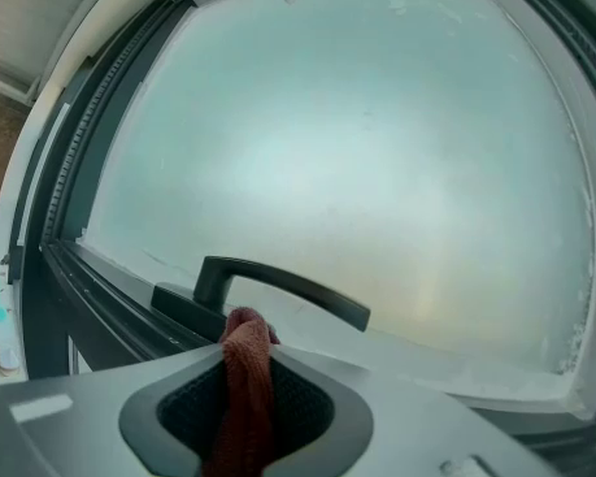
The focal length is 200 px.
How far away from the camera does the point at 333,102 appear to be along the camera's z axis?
181 millimetres

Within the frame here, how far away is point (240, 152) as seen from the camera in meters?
0.193

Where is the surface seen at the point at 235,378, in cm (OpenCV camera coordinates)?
(-2.6, 6.5, 7.4)

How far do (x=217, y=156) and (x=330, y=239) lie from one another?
15.2 cm

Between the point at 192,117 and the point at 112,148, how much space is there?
0.819 ft

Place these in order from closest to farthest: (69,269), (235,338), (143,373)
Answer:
1. (143,373)
2. (235,338)
3. (69,269)

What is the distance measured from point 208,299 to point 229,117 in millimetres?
208

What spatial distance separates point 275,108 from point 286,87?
3.3 cm

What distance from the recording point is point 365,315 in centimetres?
9.7

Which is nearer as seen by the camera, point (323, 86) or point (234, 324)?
point (234, 324)

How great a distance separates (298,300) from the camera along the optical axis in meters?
0.153

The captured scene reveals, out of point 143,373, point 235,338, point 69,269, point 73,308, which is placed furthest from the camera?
point 69,269

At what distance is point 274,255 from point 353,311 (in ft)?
0.278

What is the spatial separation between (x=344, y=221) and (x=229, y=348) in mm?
123

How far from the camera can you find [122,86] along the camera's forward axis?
0.860 feet

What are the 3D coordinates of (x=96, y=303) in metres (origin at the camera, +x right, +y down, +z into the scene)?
(-0.187, 0.061, 0.119)

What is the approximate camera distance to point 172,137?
23.0cm

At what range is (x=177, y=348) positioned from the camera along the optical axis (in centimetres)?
10.2

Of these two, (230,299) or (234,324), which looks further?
(230,299)

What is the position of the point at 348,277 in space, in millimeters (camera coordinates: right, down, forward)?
(39, 29, 150)

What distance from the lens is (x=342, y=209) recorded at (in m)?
0.161

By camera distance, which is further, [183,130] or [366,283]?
[183,130]

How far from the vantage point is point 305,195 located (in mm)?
169
